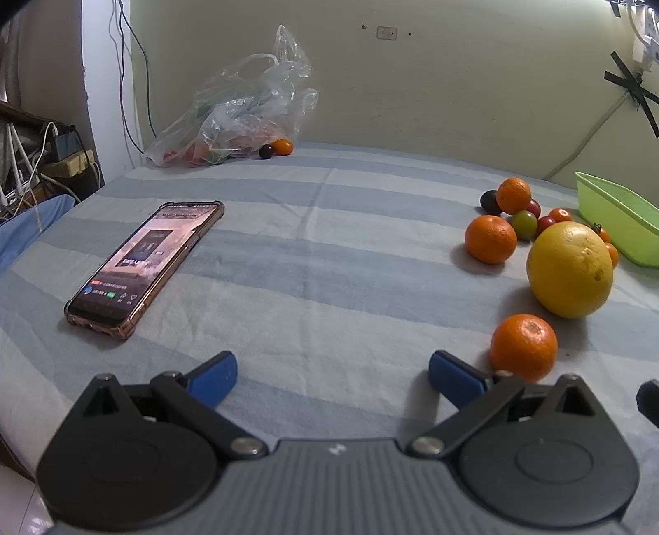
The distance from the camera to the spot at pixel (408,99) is 17.4 inches.
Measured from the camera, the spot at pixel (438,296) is 7.4 inches away.
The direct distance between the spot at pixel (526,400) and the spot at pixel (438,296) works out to 4.4 inches.
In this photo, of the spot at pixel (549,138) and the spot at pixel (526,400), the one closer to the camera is the spot at pixel (526,400).
